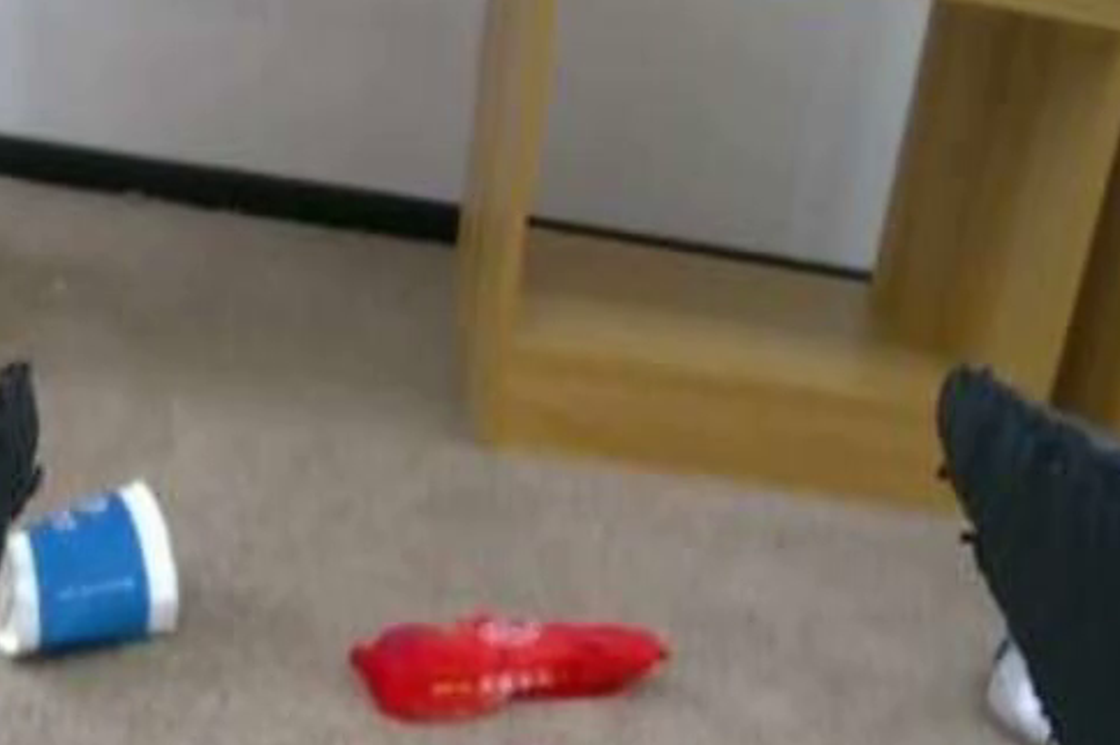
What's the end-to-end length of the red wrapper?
22.3 centimetres.
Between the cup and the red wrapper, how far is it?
29.3 centimetres.
